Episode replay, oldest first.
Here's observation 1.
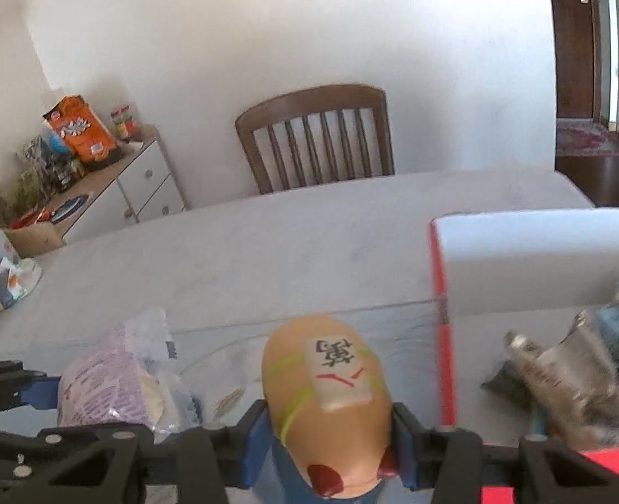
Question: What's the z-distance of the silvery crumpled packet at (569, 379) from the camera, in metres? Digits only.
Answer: 0.228

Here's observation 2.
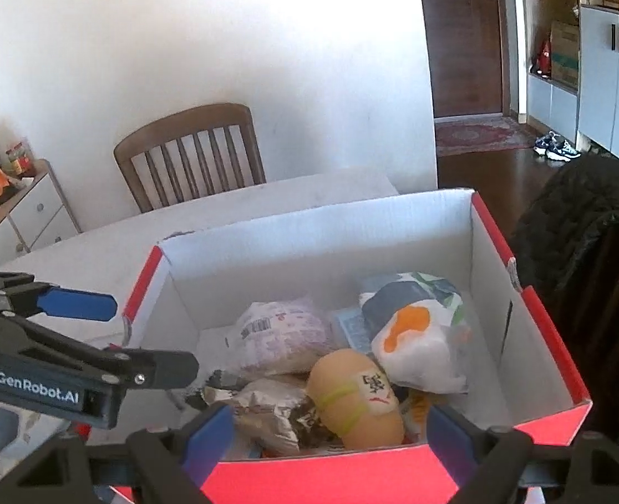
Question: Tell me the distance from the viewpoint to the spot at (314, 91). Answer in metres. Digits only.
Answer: 1.201

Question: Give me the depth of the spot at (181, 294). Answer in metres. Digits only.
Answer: 0.380

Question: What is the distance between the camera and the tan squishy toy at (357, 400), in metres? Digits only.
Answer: 0.224

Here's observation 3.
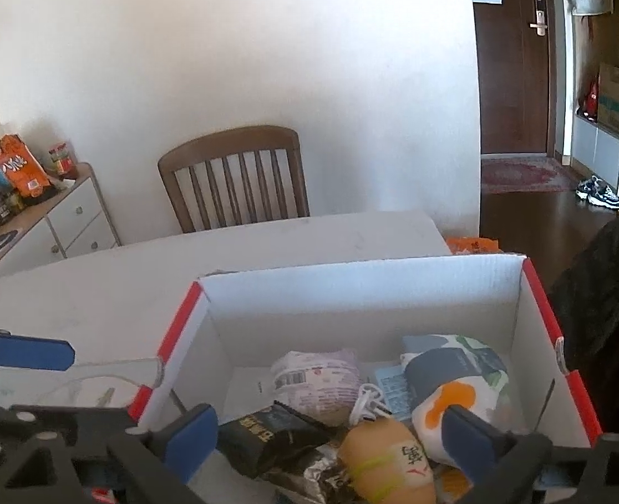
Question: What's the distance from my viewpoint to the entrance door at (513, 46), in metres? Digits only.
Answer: 2.371

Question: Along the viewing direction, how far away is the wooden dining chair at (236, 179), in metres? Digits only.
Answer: 1.304

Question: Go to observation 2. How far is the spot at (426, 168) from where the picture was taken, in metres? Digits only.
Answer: 1.370

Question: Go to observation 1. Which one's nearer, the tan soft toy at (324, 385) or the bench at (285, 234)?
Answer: tan soft toy

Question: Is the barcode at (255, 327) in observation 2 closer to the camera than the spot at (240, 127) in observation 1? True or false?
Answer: true

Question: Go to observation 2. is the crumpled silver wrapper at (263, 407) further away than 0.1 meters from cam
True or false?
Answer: true

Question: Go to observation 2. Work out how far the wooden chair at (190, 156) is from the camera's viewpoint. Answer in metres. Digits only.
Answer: 1.274

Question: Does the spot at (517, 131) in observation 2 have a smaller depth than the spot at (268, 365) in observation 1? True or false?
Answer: false

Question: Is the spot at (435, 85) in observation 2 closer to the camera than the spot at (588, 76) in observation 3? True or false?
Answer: false

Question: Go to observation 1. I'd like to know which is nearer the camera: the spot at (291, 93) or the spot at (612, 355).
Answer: spot at (612, 355)

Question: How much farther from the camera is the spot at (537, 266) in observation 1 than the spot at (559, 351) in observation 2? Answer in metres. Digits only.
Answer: 0.150

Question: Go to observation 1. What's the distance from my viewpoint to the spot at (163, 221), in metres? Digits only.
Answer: 0.728

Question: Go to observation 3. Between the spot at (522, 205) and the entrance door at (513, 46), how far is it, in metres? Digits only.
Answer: 1.215

